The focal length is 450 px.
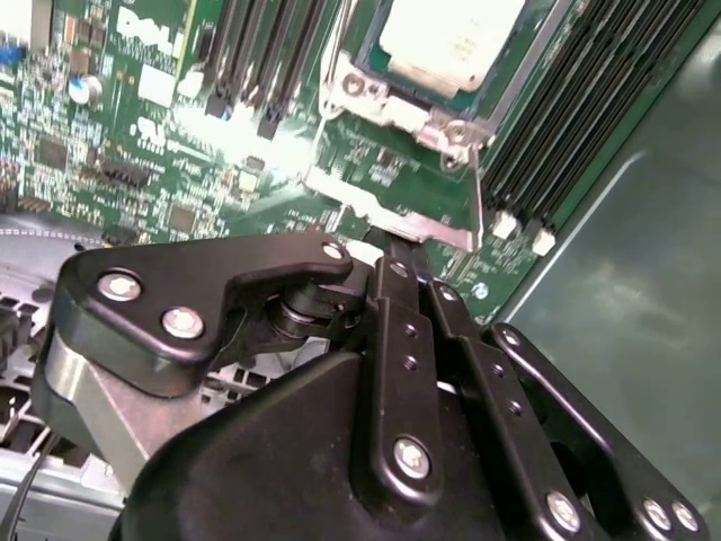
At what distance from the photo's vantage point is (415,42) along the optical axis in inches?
6.36

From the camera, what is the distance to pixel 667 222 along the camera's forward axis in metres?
0.157

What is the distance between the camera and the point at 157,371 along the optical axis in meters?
0.066

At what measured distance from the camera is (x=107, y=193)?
7.87 inches

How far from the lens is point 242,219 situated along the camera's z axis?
0.206m

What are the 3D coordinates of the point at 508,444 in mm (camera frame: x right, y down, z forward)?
(25, 30, 74)

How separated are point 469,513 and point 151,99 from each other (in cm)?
18.4

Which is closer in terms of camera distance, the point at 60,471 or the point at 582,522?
the point at 582,522

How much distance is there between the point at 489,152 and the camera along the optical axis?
0.189 m

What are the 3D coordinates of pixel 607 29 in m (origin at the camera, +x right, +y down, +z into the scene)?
(0.093, -0.089, 0.165)

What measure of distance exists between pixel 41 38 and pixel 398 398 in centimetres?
18.6

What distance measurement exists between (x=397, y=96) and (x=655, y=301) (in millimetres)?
118

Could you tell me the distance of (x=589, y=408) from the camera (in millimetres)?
104

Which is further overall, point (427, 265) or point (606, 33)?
point (606, 33)

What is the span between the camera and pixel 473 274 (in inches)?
8.70

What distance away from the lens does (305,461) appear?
6.2 cm

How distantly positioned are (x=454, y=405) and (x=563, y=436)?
0.102ft

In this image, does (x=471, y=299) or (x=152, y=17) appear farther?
(x=471, y=299)

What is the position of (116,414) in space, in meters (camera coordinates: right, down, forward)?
(-0.035, 0.021, 0.065)

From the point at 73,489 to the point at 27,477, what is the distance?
0.018 metres

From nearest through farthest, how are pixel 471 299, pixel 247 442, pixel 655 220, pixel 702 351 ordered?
pixel 247 442
pixel 702 351
pixel 655 220
pixel 471 299

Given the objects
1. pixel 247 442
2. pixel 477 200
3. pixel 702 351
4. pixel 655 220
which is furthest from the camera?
pixel 477 200
